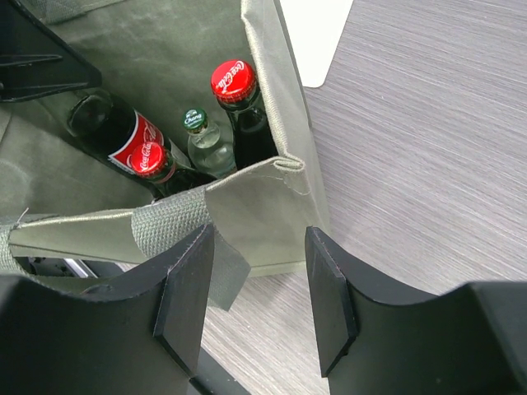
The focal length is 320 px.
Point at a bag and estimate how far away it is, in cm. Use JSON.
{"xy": [156, 51], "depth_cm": 29.8}
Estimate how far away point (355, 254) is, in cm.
41.1
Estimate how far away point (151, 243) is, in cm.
15.3
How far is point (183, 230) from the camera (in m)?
0.151
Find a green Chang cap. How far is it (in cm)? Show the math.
Position in the image: (194, 119)
Endpoints: (194, 109), (194, 132)
Span in pixels = 132 - 109 = 23 px
True span: about 2.4 cm
Distance = focal length * true span / span in pixels = 320 * 2.4 / 23 = 33.4 cm
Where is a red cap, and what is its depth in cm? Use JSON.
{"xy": [233, 81], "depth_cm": 18.6}
